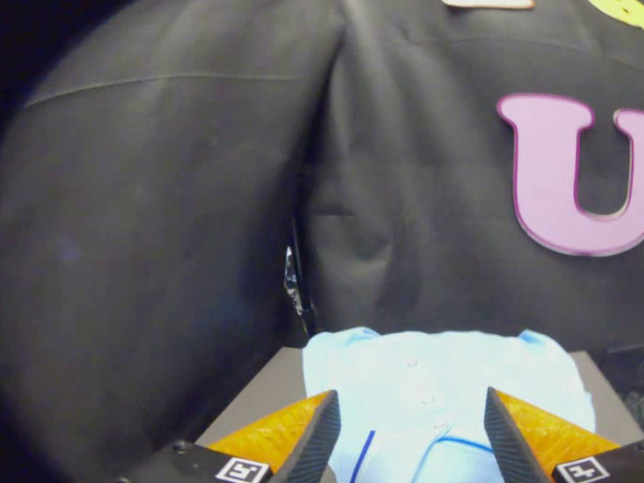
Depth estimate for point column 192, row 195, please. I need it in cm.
30 cm
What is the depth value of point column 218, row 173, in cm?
32 cm
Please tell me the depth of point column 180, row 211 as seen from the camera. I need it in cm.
29 cm
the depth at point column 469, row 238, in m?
0.44 m
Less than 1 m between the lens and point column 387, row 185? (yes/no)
Yes
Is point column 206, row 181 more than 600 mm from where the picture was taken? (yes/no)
No
